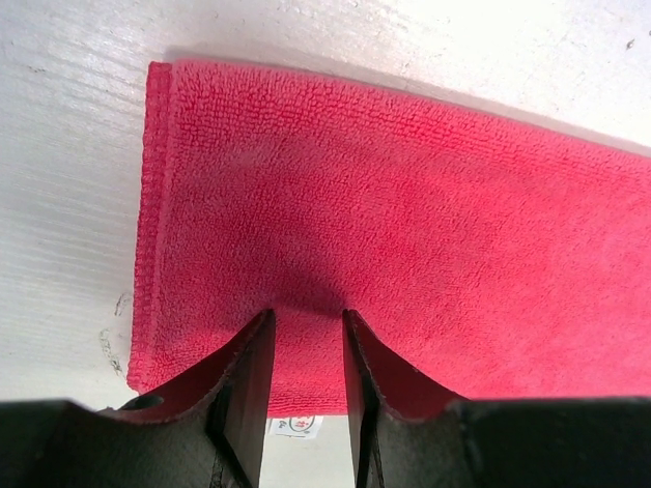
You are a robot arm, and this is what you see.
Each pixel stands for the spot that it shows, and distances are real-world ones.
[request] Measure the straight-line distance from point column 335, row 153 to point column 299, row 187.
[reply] 0.015 m
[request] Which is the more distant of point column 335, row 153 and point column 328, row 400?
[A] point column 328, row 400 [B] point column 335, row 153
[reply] A
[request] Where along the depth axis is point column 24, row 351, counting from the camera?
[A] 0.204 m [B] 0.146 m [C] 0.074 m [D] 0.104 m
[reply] B
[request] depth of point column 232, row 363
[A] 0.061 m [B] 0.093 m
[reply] B
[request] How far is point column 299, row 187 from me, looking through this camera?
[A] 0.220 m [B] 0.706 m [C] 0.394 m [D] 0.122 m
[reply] D
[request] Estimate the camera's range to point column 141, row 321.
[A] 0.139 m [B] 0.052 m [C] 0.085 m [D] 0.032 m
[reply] A
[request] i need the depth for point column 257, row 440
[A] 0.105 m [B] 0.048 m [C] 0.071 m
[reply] A
